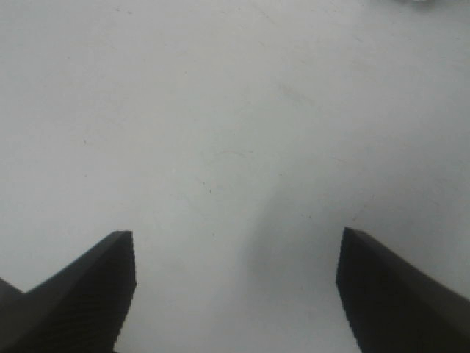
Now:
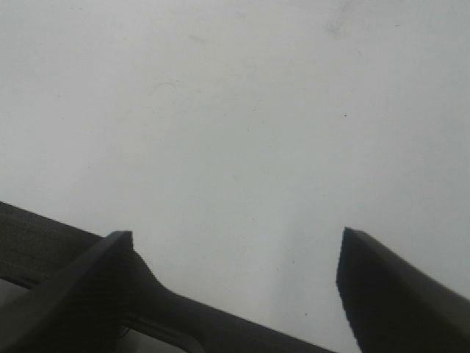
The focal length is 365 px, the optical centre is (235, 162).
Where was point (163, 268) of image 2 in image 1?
out of view
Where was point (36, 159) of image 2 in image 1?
[45, 230]
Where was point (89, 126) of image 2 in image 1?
[121, 198]
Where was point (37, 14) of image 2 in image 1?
[69, 13]
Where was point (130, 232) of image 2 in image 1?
on the gripper
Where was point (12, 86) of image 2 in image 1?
[25, 117]
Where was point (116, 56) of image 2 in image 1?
[171, 99]
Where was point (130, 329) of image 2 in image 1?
out of view
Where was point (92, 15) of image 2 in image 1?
[146, 30]
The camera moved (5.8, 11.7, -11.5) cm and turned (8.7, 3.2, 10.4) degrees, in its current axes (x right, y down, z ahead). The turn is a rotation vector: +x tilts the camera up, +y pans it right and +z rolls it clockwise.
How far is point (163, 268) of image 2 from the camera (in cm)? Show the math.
Same point in image 1: out of view, so can't triangulate
Depth ≈ 33.0 cm
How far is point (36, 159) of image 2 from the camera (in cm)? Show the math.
Same point in image 1: (45, 230)
Lens distortion: small
Corrected for the turn = (45, 230) rotated by (-8.7, -3.2, -10.4) degrees = (30, 331)
Parallax in y = 331 - 159 = 172 px
Pixels from centre = 331 - 162 = 169 px
Depth = (focal length * move down - pixels from centre * move ahead) / parallax = (365 * 11.7 - 169 * (-11.5)) / 172 = (4270.5 - (-1943.5)) / 172 = 6214 / 172 = 36.1 cm
